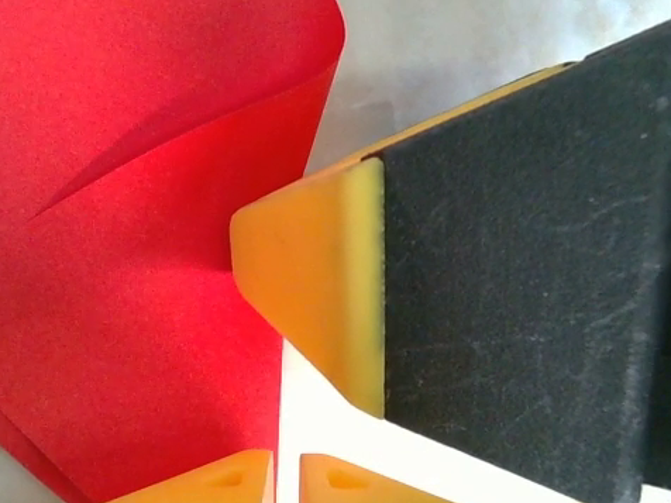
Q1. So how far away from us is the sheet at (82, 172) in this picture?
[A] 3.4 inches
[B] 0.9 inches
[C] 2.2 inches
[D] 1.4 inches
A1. A

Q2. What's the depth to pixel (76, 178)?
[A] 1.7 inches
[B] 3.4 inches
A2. B

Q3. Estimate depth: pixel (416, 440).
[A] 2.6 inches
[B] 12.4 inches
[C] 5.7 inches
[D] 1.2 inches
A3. C

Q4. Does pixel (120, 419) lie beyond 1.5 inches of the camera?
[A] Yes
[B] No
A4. A

